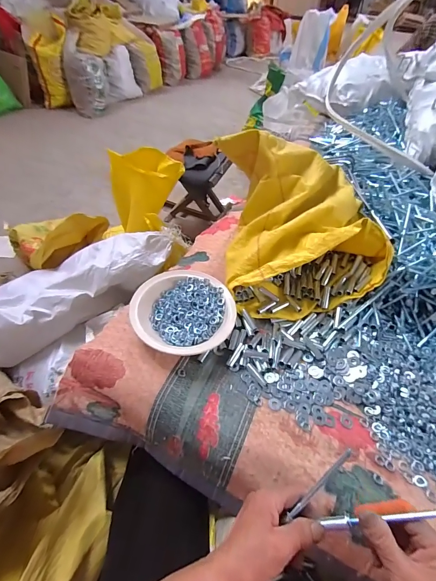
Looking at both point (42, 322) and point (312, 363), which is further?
point (42, 322)

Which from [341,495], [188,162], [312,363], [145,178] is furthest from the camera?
[188,162]

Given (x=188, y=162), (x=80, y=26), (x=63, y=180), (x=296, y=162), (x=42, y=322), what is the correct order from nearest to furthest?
(x=296, y=162) < (x=42, y=322) < (x=188, y=162) < (x=63, y=180) < (x=80, y=26)

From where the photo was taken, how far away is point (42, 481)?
70.6cm

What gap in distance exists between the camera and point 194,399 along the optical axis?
1.532ft

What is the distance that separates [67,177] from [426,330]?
1763 mm

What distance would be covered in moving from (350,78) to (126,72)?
6.209 ft

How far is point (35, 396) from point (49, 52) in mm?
2329

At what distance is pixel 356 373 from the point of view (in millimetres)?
513

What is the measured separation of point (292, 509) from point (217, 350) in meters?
0.25

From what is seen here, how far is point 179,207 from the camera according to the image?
4.794 feet

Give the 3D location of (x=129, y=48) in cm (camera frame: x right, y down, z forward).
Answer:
(-65.1, -178.4, 226.7)

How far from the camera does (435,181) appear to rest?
0.70 m

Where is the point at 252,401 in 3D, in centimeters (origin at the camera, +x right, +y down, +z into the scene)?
(5.3, 16.8, 48.1)

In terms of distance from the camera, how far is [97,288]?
33.34 inches

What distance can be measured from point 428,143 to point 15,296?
120.9cm

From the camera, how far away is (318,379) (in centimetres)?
51.6

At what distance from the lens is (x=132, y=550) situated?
1.457 feet

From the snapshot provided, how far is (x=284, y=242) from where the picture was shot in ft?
1.96

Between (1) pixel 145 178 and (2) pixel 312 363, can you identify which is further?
(1) pixel 145 178

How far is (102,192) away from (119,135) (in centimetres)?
38.9

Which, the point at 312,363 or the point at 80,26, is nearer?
the point at 312,363

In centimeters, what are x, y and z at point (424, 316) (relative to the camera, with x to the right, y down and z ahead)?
(38.4, 4.8, 59.0)
